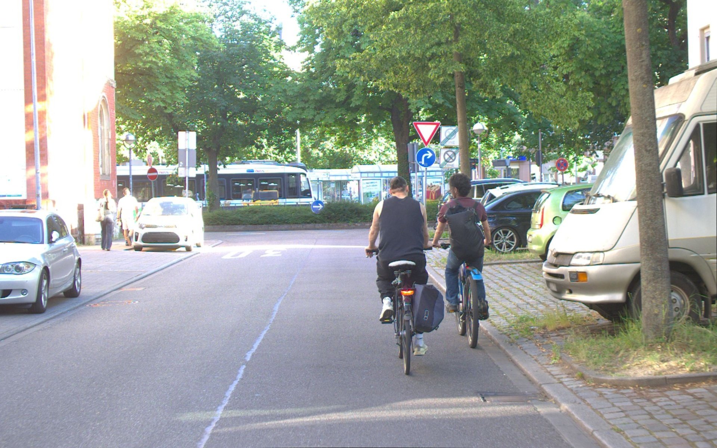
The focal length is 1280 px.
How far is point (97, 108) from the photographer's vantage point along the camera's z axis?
3966 centimetres

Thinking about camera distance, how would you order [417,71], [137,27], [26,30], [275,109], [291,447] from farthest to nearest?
[275,109] > [137,27] > [26,30] > [417,71] > [291,447]

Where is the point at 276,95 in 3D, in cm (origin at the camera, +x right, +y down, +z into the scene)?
(-348, -540, 5602)

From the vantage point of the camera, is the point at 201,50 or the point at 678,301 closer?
the point at 678,301

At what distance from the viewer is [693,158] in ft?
39.8

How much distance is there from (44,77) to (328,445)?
28207 millimetres

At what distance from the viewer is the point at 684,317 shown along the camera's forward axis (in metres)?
10.7

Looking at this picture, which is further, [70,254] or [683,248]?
[70,254]

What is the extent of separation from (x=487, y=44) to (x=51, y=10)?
1482cm

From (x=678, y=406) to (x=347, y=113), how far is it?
4485 cm

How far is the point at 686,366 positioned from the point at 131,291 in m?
13.1

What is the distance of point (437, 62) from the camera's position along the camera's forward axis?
25.9 meters

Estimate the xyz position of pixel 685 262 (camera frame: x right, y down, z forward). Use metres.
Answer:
(3.12, 0.40, 12.12)

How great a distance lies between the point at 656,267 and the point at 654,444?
3096 millimetres

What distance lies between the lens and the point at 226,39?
157 ft

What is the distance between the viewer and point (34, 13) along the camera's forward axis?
3453 cm

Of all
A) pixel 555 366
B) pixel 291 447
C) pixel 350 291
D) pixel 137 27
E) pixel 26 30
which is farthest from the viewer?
pixel 137 27

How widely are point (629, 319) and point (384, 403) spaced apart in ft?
13.1

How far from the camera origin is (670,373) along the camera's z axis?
400 inches

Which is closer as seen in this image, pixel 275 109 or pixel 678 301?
pixel 678 301

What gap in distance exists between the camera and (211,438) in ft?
27.5

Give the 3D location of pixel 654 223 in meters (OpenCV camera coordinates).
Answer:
(2.50, 0.04, 10.70)

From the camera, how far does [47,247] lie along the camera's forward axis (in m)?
18.1
